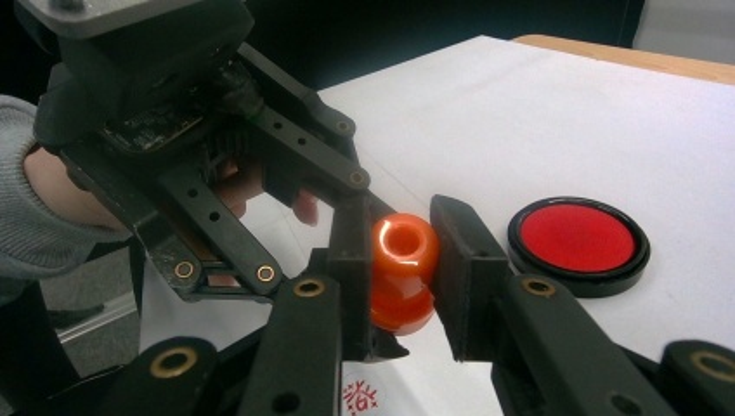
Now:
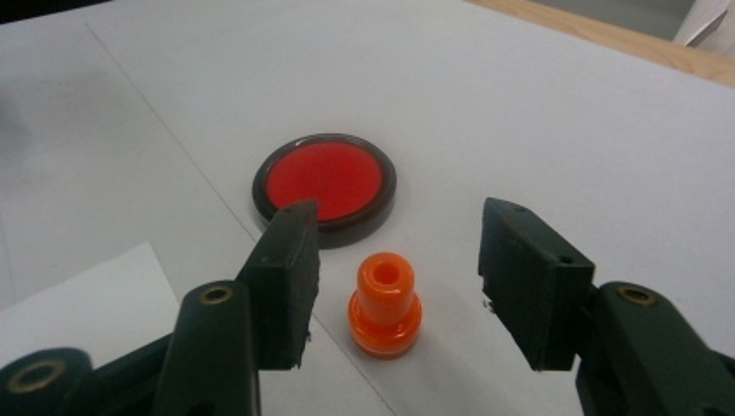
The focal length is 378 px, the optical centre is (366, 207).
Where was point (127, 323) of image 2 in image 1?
[424, 344]
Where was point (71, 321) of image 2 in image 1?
hidden
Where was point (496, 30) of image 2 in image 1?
[705, 97]
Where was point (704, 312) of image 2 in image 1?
out of view
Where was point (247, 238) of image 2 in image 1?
hidden
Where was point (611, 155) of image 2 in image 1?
out of view
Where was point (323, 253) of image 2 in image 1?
[585, 304]
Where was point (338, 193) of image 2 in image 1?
[593, 250]
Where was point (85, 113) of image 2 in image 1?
hidden
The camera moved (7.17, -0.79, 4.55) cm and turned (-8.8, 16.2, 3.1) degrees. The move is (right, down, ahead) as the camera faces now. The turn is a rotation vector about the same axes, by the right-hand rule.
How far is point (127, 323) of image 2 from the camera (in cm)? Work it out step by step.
Match in image 1: (424, 344)
Lens distortion: small
Corrected for the turn = (424, 344) rotated by (8.8, -16.2, -3.1) degrees = (322, 280)
Parallax in x = 322 − 127 = 195 px
Pixels from centre = 322 − 366 = -44 px
Depth = (focal length × move right − pixels from centre × move ahead) / parallax = (378 × 7.17 − (-44) × 4.55) / 195 = (2710.26 − (-200.2)) / 195 = 2910.46 / 195 = 14.9 cm
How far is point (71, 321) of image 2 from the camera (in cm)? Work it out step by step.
Match in image 1: hidden, so can't triangulate
Depth by eye ≈ 14.8 cm
